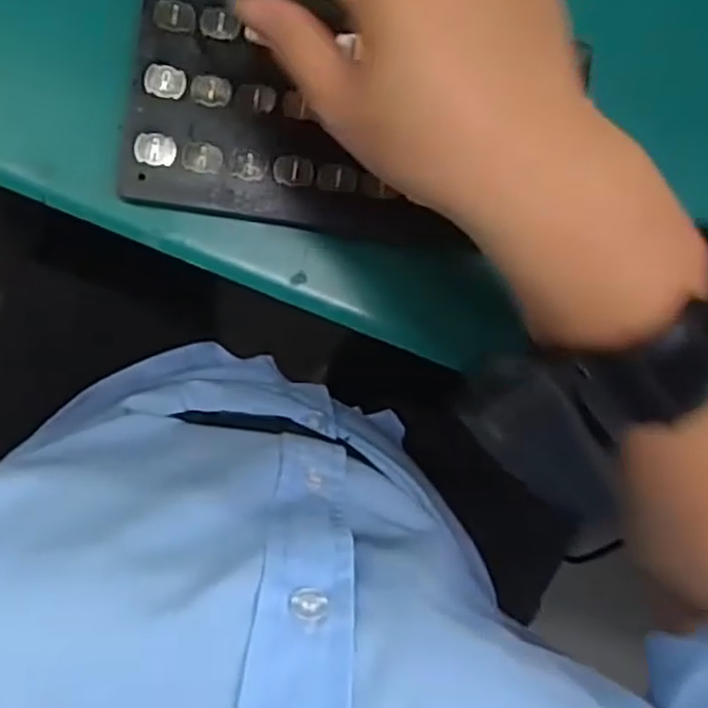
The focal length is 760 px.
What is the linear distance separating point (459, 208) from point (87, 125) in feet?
0.811

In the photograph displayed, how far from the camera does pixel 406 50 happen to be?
0.232 m

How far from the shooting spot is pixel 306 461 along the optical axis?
350 millimetres

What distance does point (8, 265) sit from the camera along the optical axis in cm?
60.4

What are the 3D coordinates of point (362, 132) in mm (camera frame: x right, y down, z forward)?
(2, -76, 254)

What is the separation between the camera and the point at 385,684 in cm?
22.5

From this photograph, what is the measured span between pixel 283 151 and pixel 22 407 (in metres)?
0.400

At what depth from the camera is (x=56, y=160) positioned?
396 millimetres

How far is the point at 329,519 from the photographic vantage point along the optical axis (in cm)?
30.2

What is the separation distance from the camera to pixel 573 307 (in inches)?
9.96

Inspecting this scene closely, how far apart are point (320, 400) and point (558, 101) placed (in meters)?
0.252

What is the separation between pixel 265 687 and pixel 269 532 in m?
0.063

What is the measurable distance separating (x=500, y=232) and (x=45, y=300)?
1.600 ft

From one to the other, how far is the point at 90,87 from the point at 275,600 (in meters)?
0.295

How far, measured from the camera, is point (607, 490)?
0.944 feet

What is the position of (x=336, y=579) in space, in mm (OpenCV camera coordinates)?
(-7, 72, 256)

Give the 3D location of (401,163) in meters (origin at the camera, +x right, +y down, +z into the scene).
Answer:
(0.014, -0.064, 0.251)

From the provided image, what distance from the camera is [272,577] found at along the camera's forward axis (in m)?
0.249
